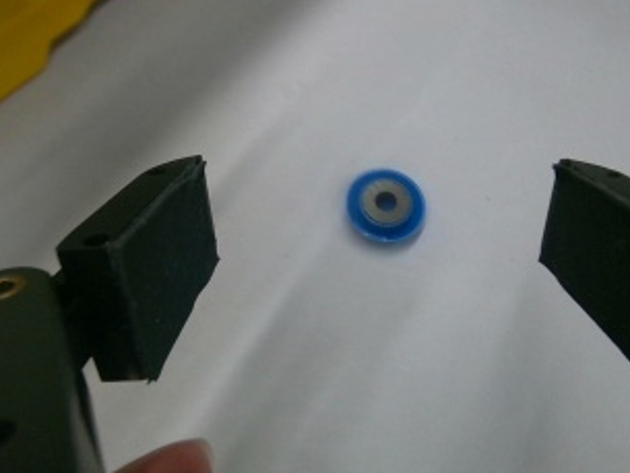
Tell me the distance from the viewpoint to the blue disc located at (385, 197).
0.167 meters
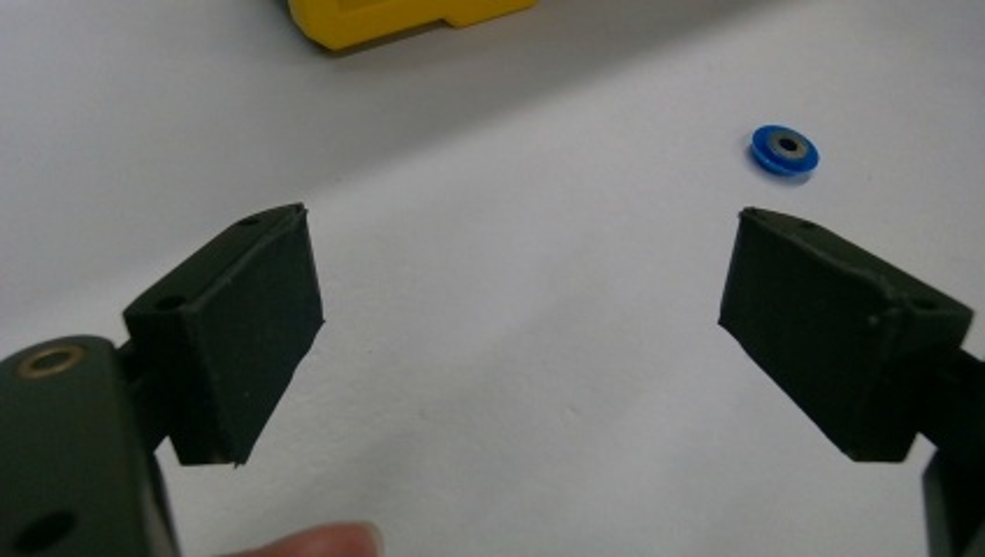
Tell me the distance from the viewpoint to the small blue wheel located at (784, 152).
0.219 meters
